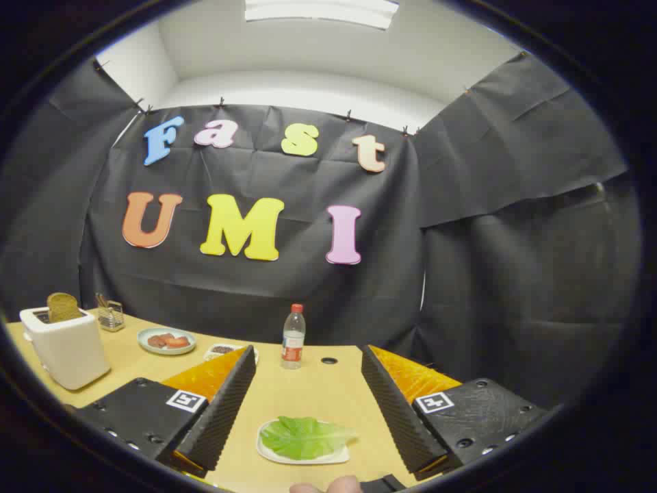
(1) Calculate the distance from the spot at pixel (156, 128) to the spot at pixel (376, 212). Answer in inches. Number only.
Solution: 54.7
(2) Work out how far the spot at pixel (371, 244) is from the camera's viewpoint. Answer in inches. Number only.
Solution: 41.2
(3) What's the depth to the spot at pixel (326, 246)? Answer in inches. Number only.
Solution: 39.2
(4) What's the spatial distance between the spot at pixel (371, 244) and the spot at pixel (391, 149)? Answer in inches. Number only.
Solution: 26.3
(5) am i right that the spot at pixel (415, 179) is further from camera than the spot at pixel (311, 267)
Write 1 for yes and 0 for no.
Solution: 1
